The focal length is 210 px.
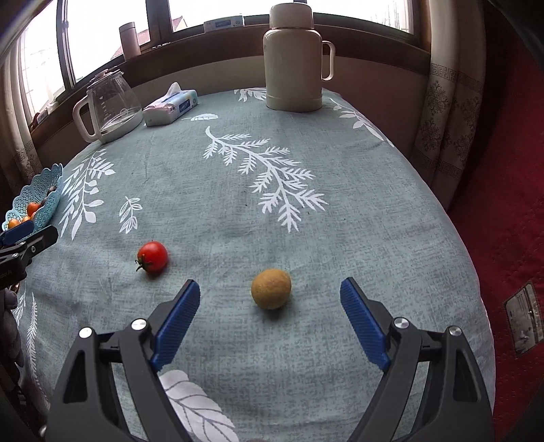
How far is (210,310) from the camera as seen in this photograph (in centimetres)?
13.6

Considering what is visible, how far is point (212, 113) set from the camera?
39.7 centimetres

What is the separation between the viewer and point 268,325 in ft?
0.42

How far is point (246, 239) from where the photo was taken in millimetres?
181

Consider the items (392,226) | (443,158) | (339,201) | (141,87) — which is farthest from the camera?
(443,158)

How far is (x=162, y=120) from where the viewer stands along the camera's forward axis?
394mm

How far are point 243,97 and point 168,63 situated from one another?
1.116ft

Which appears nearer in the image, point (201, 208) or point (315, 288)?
point (315, 288)

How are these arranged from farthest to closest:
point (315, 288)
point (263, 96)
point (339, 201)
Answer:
1. point (263, 96)
2. point (339, 201)
3. point (315, 288)

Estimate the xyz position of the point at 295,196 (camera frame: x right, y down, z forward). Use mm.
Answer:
(26, -29, 212)

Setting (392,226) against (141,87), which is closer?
(392,226)

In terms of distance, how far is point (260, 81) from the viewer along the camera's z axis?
0.57 metres

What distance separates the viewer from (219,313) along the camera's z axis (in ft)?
0.44

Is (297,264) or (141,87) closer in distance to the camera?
(297,264)

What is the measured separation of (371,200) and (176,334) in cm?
20.2

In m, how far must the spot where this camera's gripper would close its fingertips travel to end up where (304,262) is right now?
0.04

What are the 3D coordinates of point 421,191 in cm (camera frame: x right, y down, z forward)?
(17.4, -3.8, 19.3)

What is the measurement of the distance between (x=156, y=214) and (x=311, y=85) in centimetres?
36.8

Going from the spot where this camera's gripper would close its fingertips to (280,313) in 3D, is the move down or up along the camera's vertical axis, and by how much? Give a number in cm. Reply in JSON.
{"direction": "down", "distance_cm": 2.4}

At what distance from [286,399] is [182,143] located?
14.35 inches

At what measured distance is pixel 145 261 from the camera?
150mm

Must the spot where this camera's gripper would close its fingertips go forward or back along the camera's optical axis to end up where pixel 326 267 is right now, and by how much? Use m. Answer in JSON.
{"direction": "forward", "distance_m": 0.025}

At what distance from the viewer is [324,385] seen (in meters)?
0.09

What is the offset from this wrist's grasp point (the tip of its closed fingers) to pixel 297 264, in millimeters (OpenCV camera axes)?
(20, -6, 31)

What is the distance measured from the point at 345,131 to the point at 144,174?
1.057ft

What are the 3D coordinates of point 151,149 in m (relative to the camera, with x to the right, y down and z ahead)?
(-0.215, -0.137, 0.319)

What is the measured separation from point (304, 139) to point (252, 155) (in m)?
0.08
